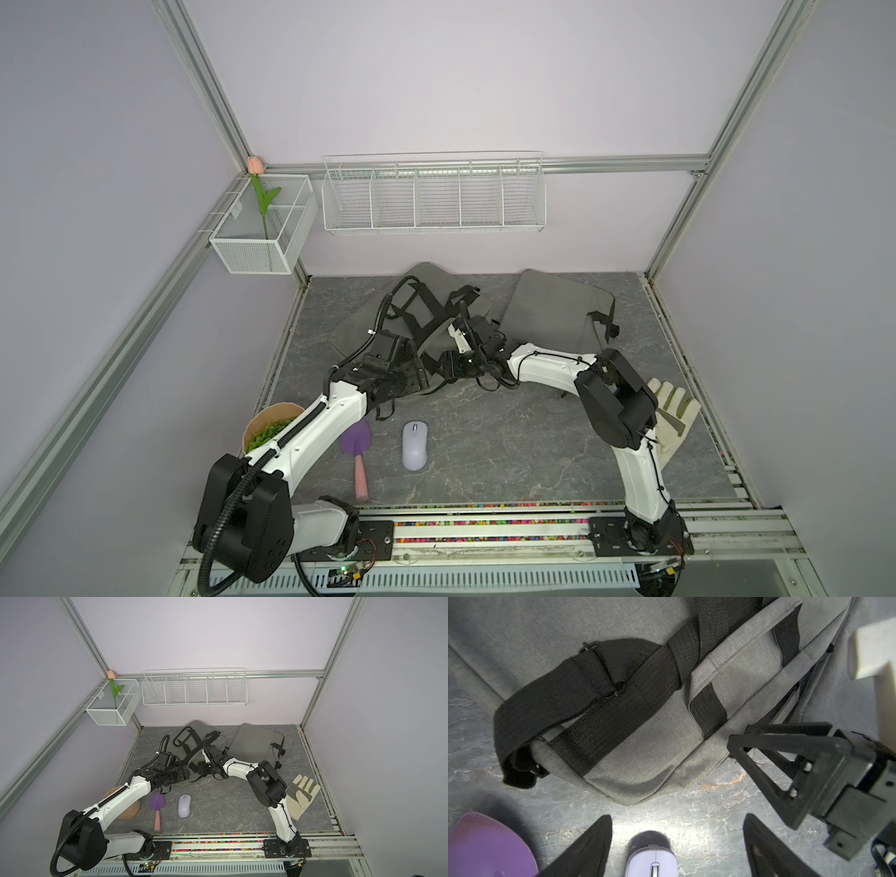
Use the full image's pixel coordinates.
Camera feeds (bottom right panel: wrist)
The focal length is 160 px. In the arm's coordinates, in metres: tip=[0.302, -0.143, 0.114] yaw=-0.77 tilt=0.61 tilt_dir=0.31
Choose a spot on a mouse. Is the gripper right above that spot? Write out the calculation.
Mouse: at (651, 859)
Spot straight below the gripper: (652, 793)
Offset right in the picture: about 0.004 m
Offset up in the picture: about -0.071 m
Picture right, in the arm's axes = (cos(yaw), sin(yaw)) = (cos(-0.77), sin(-0.77)) = (0.718, -0.696)
Picture up, in the arm's axes = (-sin(yaw), cos(yaw)) = (0.696, 0.718)
Move = offset right * picture right + offset up * picture up = 0.004 * (0.718, -0.696) + (-0.071) * (0.696, 0.718) = (-0.047, -0.054) m
New position = tip + move = (0.302, -0.143) + (-0.047, -0.054) = (0.255, -0.197) m
Length of the move = sqrt((-0.047)^2 + (-0.054)^2) = 0.072 m
Lined up (within 0.02 m)? 0.072 >= 0.02, so no
